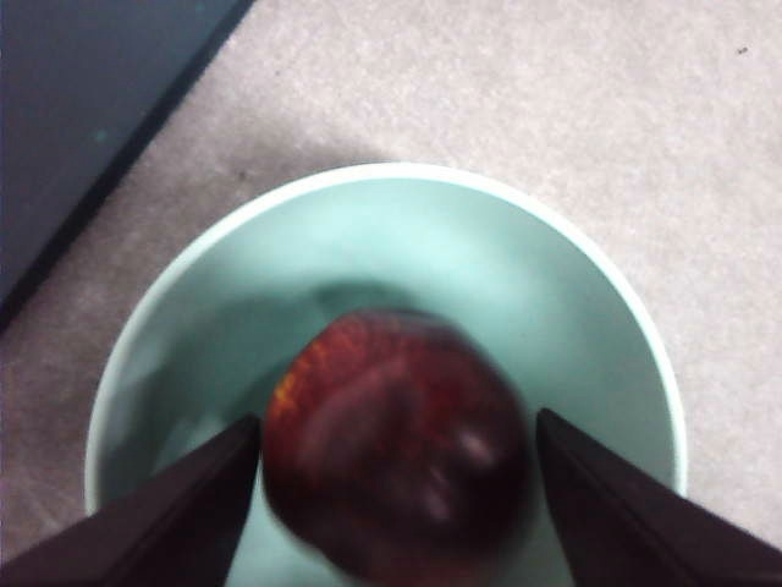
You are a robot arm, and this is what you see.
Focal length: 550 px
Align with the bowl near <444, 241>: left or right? right
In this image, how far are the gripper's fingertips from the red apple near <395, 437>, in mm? 30
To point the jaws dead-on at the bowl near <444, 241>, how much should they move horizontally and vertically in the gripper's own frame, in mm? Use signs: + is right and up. 10, 33
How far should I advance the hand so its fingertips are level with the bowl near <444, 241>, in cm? 3.5
